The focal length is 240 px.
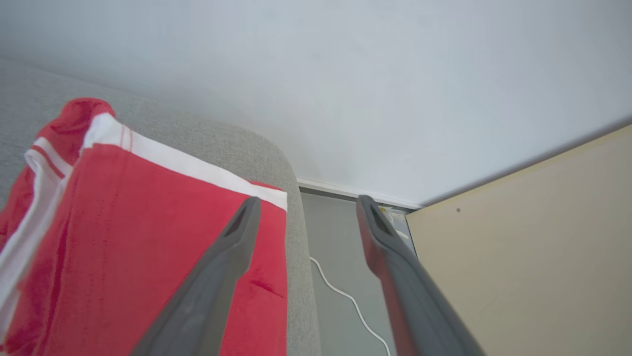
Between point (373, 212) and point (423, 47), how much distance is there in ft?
1.09

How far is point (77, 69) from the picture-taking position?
0.30 metres

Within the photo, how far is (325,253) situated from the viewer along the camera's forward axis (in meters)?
0.65

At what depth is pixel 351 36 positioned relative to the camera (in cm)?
30.8

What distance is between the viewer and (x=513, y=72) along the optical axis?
0.38 m

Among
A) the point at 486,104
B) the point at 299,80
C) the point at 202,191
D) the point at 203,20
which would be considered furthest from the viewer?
the point at 486,104

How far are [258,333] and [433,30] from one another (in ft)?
1.31

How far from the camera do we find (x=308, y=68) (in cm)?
34.2

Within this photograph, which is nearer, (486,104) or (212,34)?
(212,34)

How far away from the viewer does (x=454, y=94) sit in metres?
0.40

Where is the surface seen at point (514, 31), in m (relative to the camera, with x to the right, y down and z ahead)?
(0.271, -0.226, 0.319)

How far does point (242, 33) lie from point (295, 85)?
9.7 centimetres

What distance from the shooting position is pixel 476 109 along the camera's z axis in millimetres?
440

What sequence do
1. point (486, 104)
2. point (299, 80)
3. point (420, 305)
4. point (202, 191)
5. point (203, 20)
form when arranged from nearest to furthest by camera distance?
point (420, 305), point (202, 191), point (203, 20), point (299, 80), point (486, 104)

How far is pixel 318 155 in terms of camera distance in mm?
512

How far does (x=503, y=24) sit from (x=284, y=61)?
296 millimetres

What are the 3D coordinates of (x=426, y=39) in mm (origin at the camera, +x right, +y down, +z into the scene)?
(145, -209, 318)

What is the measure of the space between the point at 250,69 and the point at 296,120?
0.11 meters

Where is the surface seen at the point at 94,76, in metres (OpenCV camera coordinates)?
(-0.301, -0.161, 0.313)

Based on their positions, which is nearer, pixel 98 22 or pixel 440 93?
pixel 98 22

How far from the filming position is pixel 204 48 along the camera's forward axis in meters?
0.30

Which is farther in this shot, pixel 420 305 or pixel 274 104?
pixel 274 104

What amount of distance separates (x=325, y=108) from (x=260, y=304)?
0.32 meters
